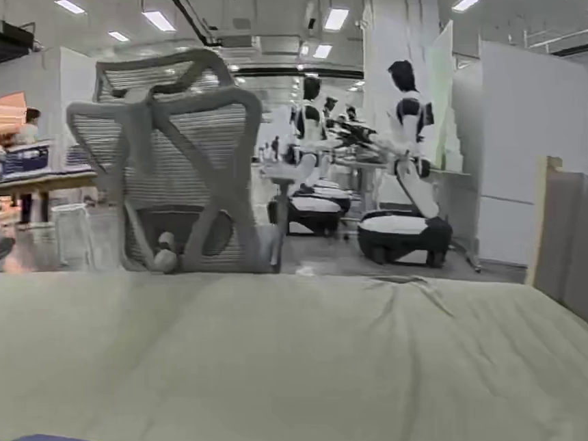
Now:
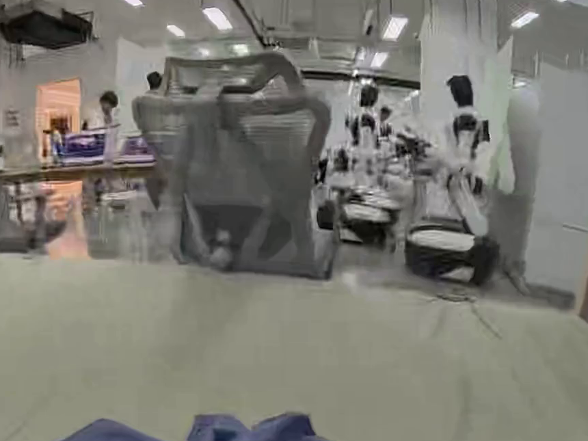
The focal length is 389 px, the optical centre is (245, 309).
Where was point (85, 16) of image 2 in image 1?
[27, 27]
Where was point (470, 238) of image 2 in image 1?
[421, 221]
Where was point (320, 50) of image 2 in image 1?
[262, 46]
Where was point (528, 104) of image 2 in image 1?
[472, 85]
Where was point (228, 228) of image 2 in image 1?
[170, 230]
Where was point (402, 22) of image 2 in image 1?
[343, 13]
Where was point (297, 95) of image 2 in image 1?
[226, 89]
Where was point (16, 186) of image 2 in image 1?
out of view
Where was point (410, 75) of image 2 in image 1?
[353, 65]
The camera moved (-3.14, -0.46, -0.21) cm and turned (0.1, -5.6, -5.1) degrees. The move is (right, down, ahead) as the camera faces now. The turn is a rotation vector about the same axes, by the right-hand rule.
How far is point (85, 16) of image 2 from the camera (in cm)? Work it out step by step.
Same point in image 1: (27, 27)
Lens distortion: too large to triangulate
Depth by eye ≈ 558.4 cm
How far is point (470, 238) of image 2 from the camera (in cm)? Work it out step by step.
Same point in image 1: (421, 221)
Lens distortion: too large to triangulate
Depth by eye ≈ 253.3 cm
